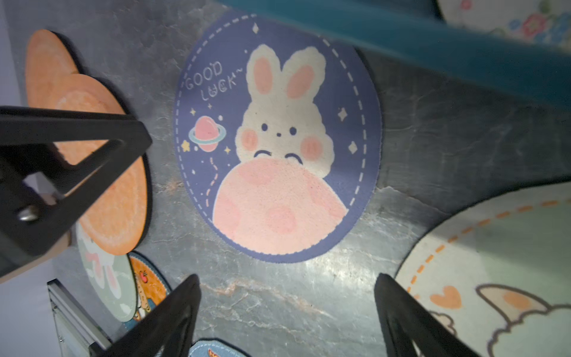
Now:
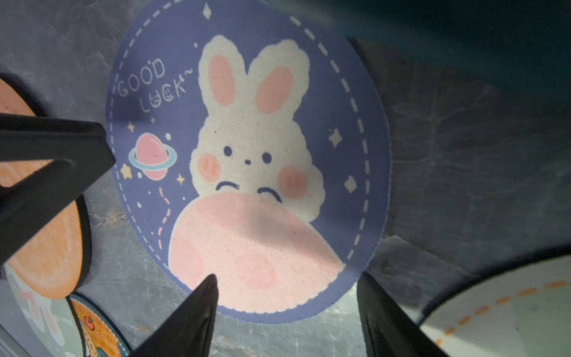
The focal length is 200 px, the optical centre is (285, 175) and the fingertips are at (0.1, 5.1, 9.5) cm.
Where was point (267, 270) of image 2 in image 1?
[289, 218]
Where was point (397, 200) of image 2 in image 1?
[390, 159]
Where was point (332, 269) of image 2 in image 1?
[338, 213]
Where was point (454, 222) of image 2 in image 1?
[431, 173]
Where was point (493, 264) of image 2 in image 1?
[459, 203]
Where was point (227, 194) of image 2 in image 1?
[262, 160]
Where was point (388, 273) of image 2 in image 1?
[384, 216]
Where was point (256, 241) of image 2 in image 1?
[282, 195]
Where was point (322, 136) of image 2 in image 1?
[333, 113]
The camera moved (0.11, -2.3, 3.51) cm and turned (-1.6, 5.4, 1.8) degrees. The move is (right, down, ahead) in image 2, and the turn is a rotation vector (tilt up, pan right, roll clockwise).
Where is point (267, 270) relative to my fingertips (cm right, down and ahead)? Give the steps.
In image 1: (289, 218)
Lens distortion: small
Without the rotation = (289, 218) rotated by (1.6, -5.4, -1.8) degrees = (271, 212)
Disparity in y = 212 - 270 = -58 px
Pixels from centre = 212 - 175 = 37 px
Depth = (focal length × move down - pixels from centre × move ahead) / disparity = (200 × (-2.3) - 37 × 3.51) / (-58) = (-460 - 129.87) / (-58) = -589.87 / (-58) = 10.2 cm
Right of the camera ≈ -0.9 cm
Down from the camera ≈ 4.5 cm
From the fingertips = (right, down, depth) - fingertips = (-0.9, 4.5, 10.2) - (0.1, 5.1, 9.5) = (-1.0, -0.6, 0.7) cm
Between the fingers? maybe
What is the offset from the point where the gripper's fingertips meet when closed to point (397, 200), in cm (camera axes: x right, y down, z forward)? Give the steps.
In image 1: (390, 159)
Lens distortion: small
Without the rotation = (390, 159) rotated by (1.6, -5.4, -1.8) degrees = (367, 151)
Disparity in y = 151 - 200 = -49 px
Pixels from centre = 151 - 175 = -24 px
Depth = (focal length × move down - pixels from centre × move ahead) / disparity = (200 × (-2.3) - (-24) × 3.51) / (-49) = (-460 - (-84.24)) / (-49) = -375.76 / (-49) = 7.7 cm
Right of the camera = (x - centre x) × depth / focal length = (397 - 285) × 7.7 / 200 = 4.3 cm
Down from the camera = (y - centre y) × depth / focal length = (200 - 175) × 7.7 / 200 = 1.0 cm
From the fingertips = (right, down, depth) - fingertips = (4.3, 1.0, 7.7) - (0.1, 5.1, 9.5) = (4.2, -4.1, -1.8) cm
Between the fingers? no
